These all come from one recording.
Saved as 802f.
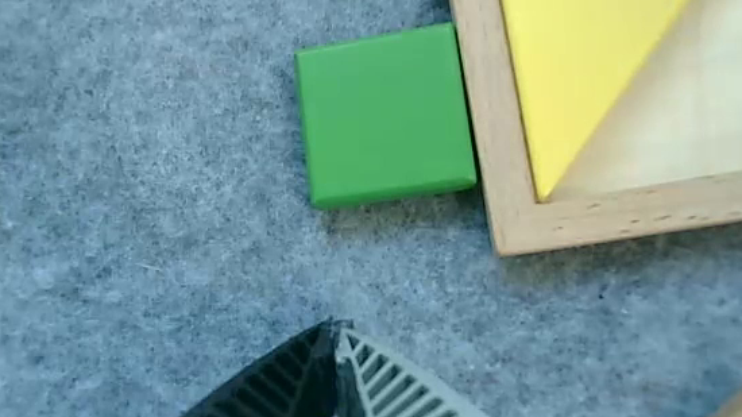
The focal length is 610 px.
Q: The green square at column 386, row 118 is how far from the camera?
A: The green square at column 386, row 118 sits 12.3 cm from the camera.
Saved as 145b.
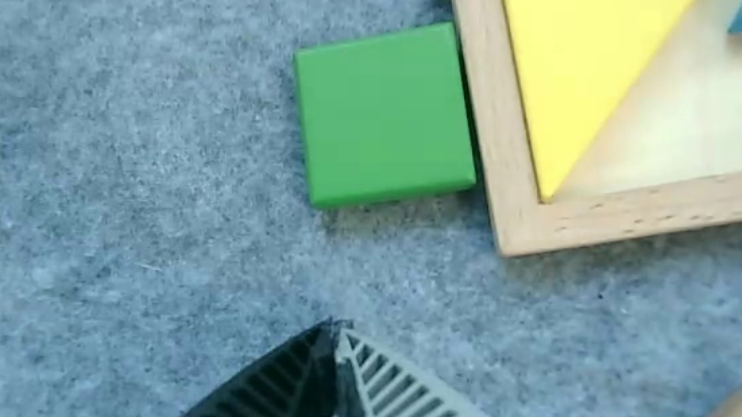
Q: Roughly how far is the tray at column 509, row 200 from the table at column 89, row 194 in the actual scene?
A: distance from the tray at column 509, row 200 to the table at column 89, row 194 is roughly 9.4 cm
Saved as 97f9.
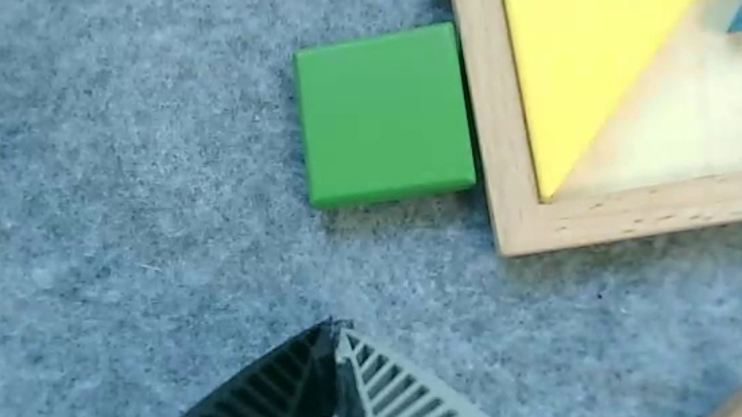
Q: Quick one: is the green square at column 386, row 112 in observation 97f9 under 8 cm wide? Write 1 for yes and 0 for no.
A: 1
